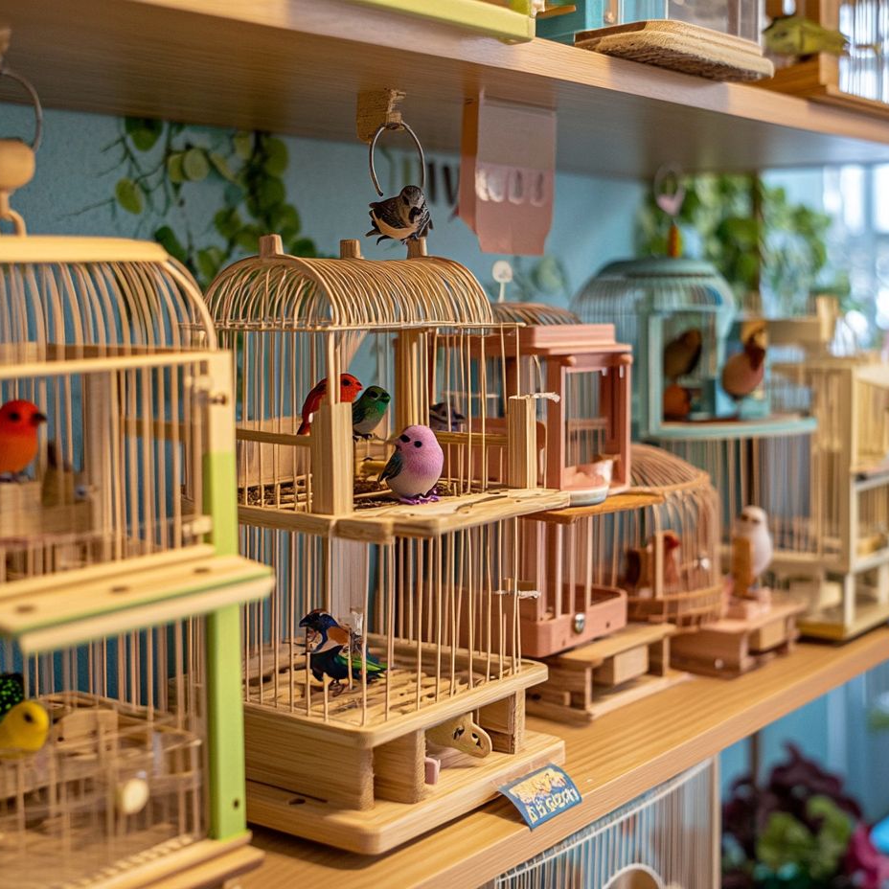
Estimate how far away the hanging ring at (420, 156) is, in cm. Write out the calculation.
Endpoints: (381, 123), (381, 197)
Physical span ≈ 7.3 cm
Apparent span = 197 − 123 = 74 px
Focal length ≈ 1280 px
Distance = focal length × physical span / apparent span = 1280 × 7.3 / 74 = 126.3 cm
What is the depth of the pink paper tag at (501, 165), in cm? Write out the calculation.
Endpoints: (510, 101), (502, 254)
Physical span ≈ 16.3 cm
Apparent span = √((510 − 502)² + (254 − 101)²) = 153 px
Distance = focal length × physical span / apparent span = 1280 × 16.3 / 153 = 136.4 cm
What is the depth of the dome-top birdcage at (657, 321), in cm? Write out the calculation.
Endpoints: (643, 257), (642, 437)
Physical span ≈ 26.1 cm
Apparent span = √((643 − 642)² + (437 − 257)²) = 180 px
Distance = focal length × physical span / apparent span = 1280 × 26.1 / 180 = 185.6 cm
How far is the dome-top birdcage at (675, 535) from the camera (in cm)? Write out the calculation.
Endpoints: (682, 459), (672, 624)
Physical span ≈ 21.8 cm
Apparent span = √((682 − 672)² + (624 − 459)²) = 165 px
Distance = focal length × physical span / apparent span = 1280 × 21.8 / 165 = 169.1 cm
